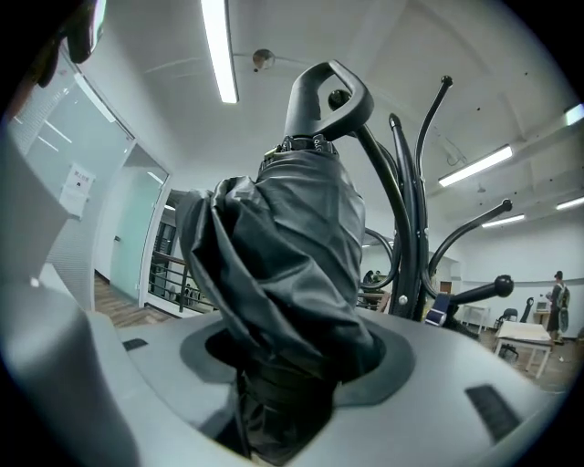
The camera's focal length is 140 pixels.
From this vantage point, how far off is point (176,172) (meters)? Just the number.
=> 2.00
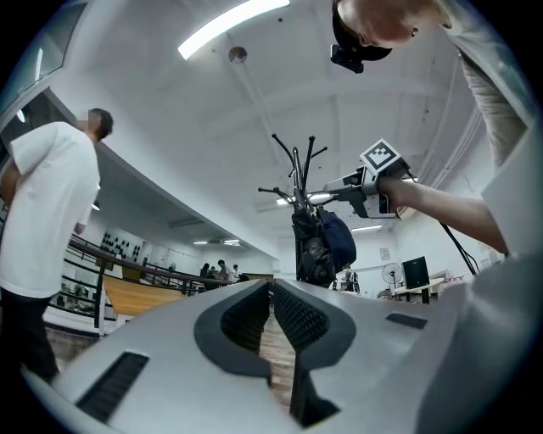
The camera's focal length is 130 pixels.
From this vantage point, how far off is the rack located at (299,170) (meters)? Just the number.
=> 0.57
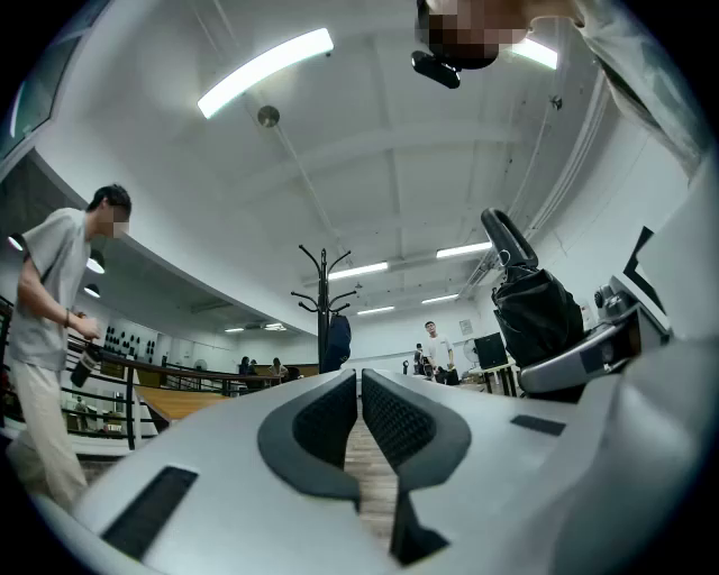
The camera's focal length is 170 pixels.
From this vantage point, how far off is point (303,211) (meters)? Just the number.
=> 3.08
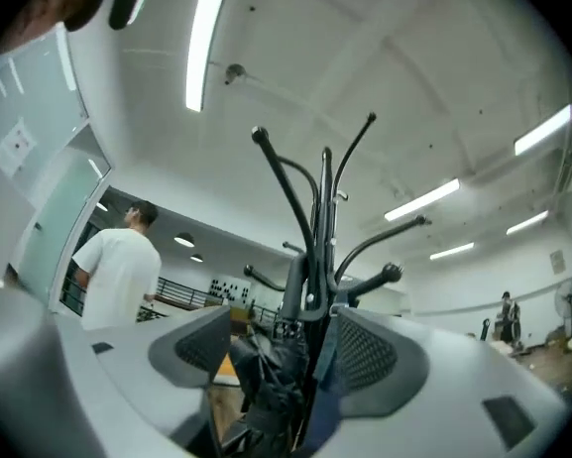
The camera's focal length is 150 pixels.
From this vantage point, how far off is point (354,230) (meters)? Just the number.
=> 4.05
